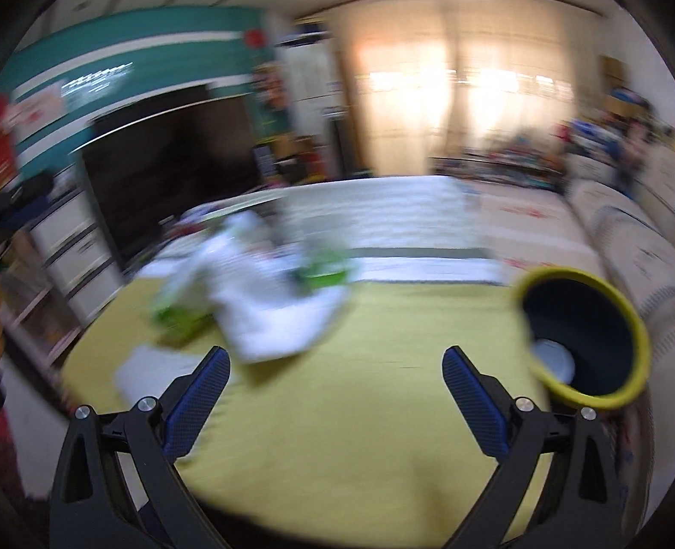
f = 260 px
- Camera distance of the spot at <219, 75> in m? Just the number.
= 1.62
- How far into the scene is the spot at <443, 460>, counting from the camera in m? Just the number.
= 0.12
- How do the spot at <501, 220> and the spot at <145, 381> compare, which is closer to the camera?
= spot at <145, 381>
